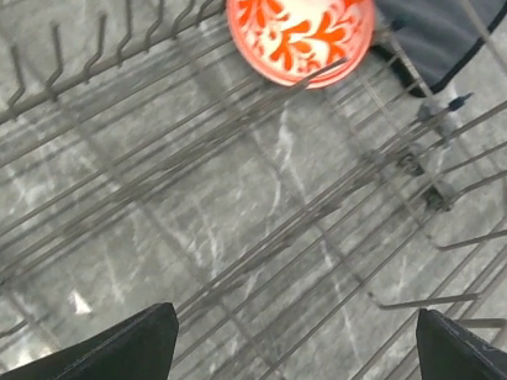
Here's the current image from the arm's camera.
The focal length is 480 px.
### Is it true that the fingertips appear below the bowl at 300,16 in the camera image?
yes

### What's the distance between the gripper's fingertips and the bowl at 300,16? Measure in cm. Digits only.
34.8

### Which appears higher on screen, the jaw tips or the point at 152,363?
the jaw tips

